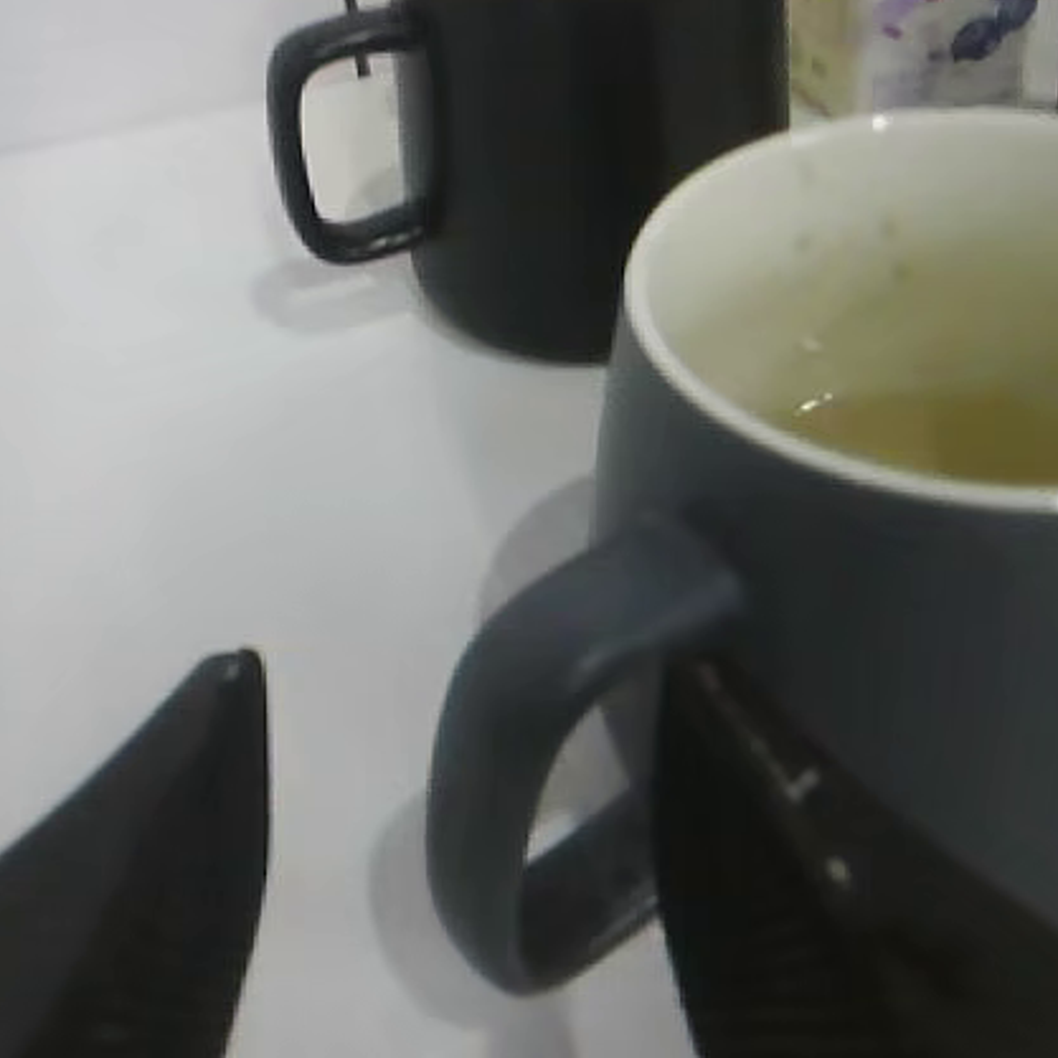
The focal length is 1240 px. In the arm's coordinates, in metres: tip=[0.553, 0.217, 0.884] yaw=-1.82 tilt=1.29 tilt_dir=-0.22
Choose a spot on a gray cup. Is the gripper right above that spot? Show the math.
Gray cup: at (1011, 653)
Going straight down, the gripper lands at: (469, 873)
Error right in the picture ~ 0.055 m
Error up in the picture ~ 0.009 m
Picture right, in the arm's axes = (cos(yaw), sin(yaw)) = (cos(-1.82), sin(-1.82)) = (-0.247, -0.969)
Picture up, in the arm's axes = (-sin(yaw), cos(yaw)) = (0.969, -0.247)
Move = error right * picture right + error up * picture up = 0.055 * (-0.247, -0.969) + 0.009 * (0.969, -0.247) = (-0.005, -0.056) m
New position = tip + move = (0.553, 0.217) + (-0.005, -0.056) = (0.548, 0.161) m
Length of the move = sqrt((-0.005)**2 + (-0.056)**2) = 0.056 m
Lined up (within 0.02 m)? 0.056 >= 0.02, so no
